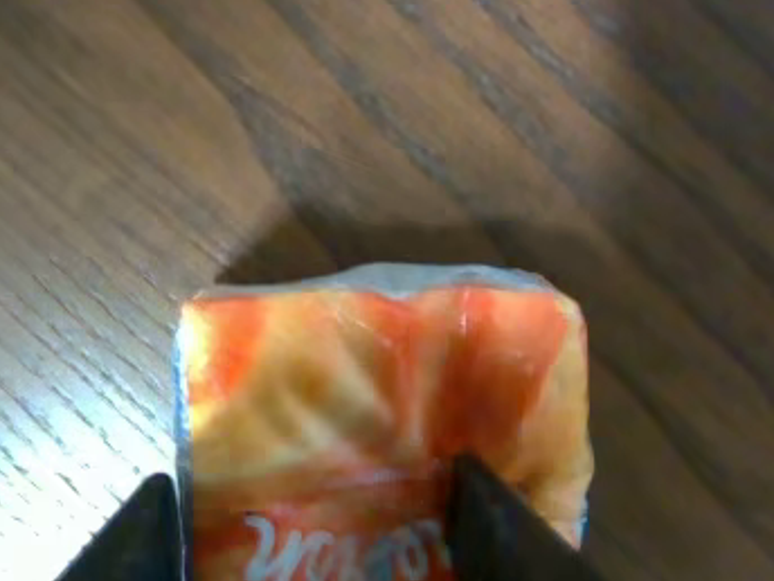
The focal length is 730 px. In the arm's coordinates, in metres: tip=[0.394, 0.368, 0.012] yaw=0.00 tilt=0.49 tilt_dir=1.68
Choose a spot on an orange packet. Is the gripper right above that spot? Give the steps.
Orange packet: at (370, 370)
Where the gripper would land: (293, 530)
Error right in the picture ≈ 0.009 m
Error up in the picture ≈ 0.022 m
Picture right, in the arm's axes = (cos(yaw), sin(yaw)) = (cos(0.00), sin(0.00)) = (1.000, 0.000)
Picture up, in the arm's axes = (-sin(yaw), cos(yaw)) = (0.000, 1.000)
Move = error right × picture right + error up × picture up = 0.009 × (1.000, 0.000) + 0.022 × (0.000, 1.000) = (0.009, 0.022) m
Target = tip + move = (0.394, 0.368) + (0.009, 0.022) = (0.403, 0.390) m
Distance to move = √(0.009² + 0.022²) = 0.024 m
Lined up (within 0.02 m)? 0.024 ≥ 0.02, so no
